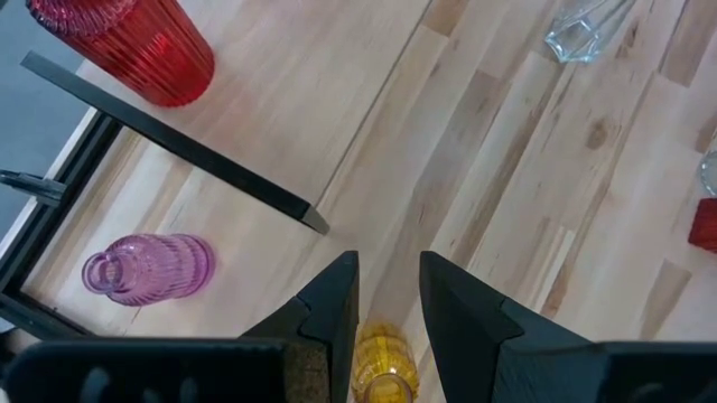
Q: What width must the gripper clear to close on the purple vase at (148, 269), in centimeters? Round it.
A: Maybe 6 cm.
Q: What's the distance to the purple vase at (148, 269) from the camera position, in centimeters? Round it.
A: Around 29 cm.
